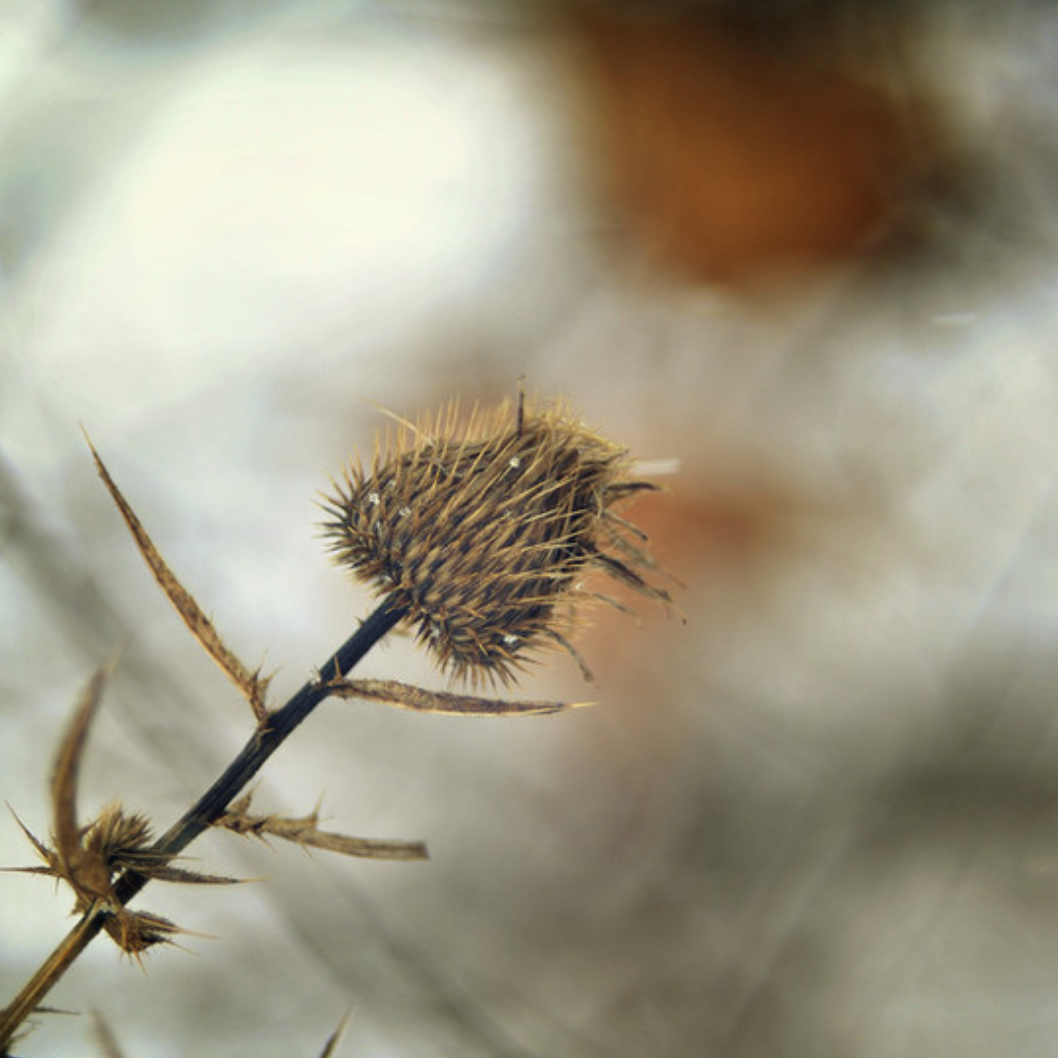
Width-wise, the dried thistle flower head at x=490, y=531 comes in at 2.8 cm.
